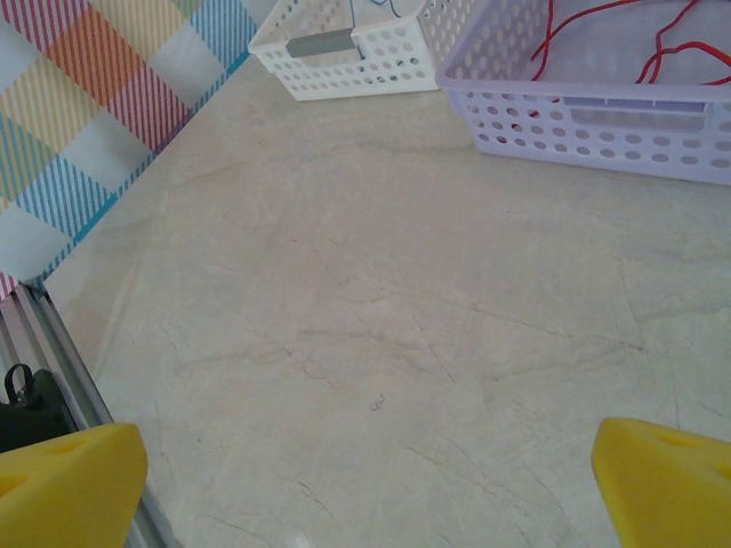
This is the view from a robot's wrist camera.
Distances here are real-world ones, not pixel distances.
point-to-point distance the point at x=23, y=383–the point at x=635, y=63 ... 64 cm
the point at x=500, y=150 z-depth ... 35 cm
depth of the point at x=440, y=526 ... 25 cm
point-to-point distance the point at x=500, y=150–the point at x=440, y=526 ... 26 cm
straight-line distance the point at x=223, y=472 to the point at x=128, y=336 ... 21 cm
